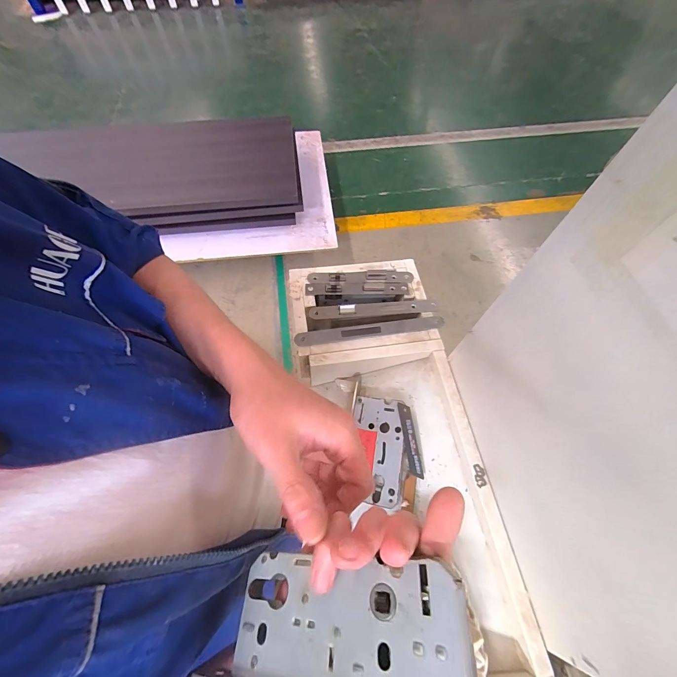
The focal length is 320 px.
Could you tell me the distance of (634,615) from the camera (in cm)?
23.6

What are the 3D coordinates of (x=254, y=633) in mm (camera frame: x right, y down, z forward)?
(-50, 177, 194)

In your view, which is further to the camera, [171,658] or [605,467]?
[605,467]

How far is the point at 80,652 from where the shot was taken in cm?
13.7

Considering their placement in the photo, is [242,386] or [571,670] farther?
[571,670]

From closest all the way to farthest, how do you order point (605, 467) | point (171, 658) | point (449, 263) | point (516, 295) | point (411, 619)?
point (411, 619), point (171, 658), point (605, 467), point (516, 295), point (449, 263)

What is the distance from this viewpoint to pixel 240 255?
2.03 meters

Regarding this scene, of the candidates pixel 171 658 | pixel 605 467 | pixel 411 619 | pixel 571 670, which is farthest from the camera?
pixel 571 670

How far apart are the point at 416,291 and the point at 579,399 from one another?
1.036 ft

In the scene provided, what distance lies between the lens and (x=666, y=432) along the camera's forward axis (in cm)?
19.6

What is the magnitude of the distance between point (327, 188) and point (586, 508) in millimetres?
2202

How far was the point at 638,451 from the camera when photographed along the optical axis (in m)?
0.21

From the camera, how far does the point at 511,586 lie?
0.35m

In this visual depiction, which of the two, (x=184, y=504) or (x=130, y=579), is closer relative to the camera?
(x=130, y=579)

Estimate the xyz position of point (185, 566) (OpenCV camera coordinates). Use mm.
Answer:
(-89, 132, 187)

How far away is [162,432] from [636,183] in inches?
13.29

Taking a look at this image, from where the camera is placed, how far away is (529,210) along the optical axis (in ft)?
7.53

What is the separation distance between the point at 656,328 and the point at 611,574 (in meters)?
0.20

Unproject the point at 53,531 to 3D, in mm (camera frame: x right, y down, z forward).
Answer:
(-141, 96, 159)

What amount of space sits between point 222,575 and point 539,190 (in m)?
2.88

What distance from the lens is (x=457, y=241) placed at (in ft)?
7.49

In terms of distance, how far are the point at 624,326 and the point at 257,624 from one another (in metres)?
0.30

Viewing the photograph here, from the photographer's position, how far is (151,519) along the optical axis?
0.673 feet
